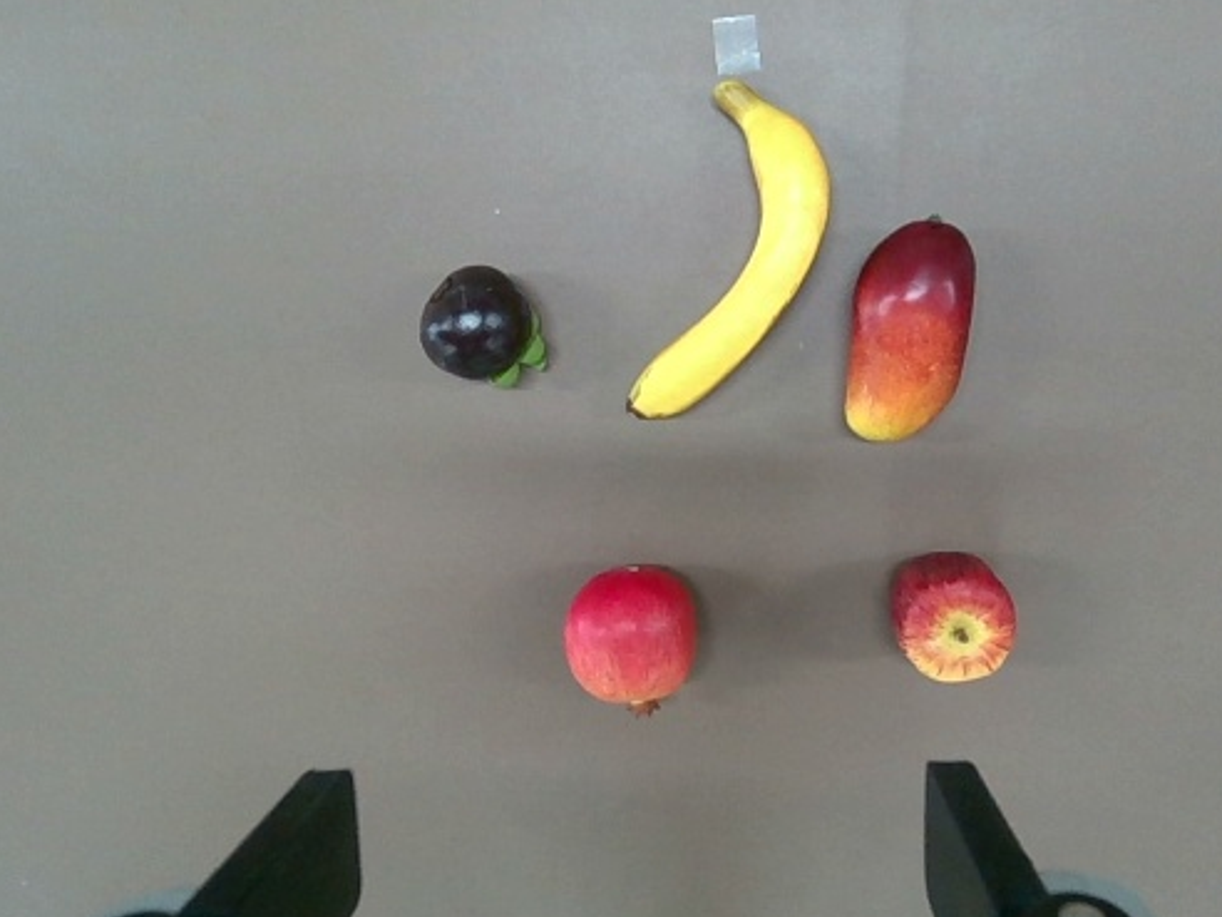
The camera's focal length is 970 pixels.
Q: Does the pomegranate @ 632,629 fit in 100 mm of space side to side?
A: Yep
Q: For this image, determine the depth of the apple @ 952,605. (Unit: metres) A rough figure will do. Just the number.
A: 0.52
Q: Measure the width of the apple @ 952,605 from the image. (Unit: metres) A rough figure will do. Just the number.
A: 0.06
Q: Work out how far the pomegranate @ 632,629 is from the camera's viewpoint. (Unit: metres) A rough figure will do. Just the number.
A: 0.53
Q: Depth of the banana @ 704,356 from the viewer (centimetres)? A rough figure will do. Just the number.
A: 53
